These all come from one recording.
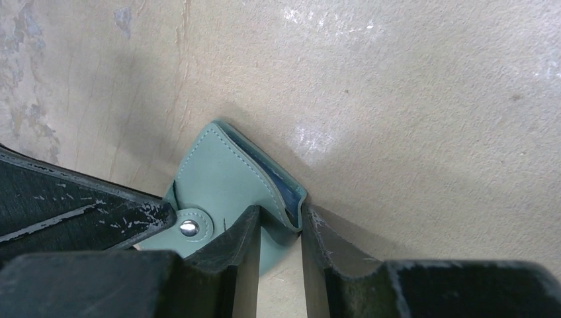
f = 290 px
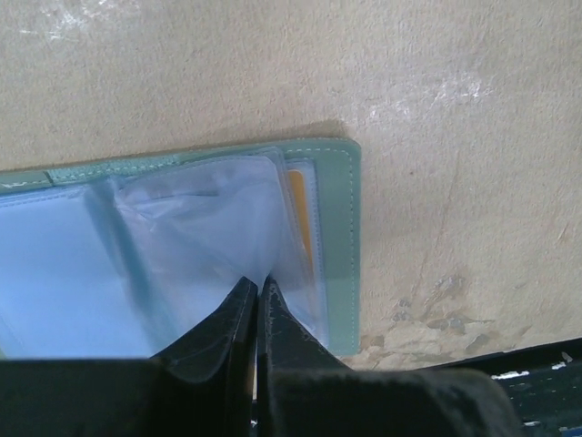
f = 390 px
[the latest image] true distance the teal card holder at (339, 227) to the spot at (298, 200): 20 mm.
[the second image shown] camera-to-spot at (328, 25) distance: 112 mm.
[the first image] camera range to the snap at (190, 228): 160 mm.
